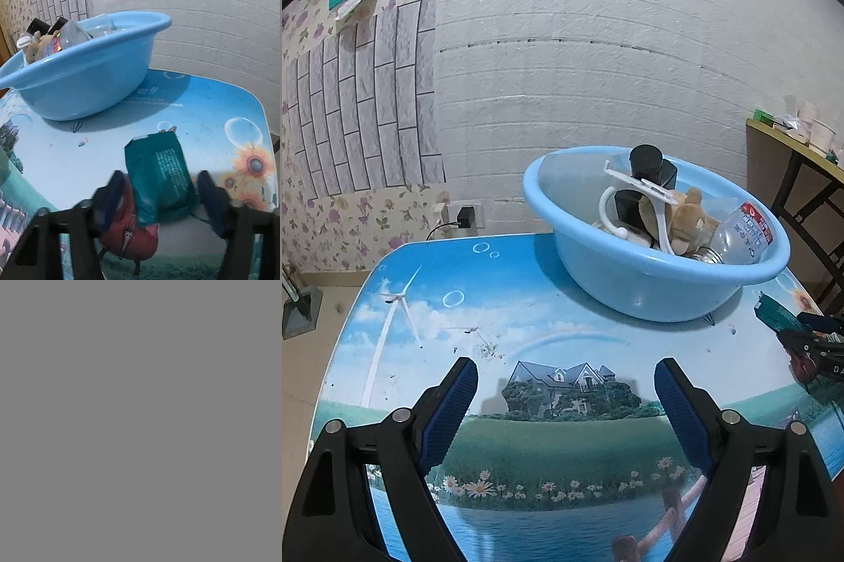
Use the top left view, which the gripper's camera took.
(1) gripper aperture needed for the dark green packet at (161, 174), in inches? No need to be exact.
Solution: 2 in
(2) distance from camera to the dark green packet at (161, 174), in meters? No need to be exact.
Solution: 0.12 m
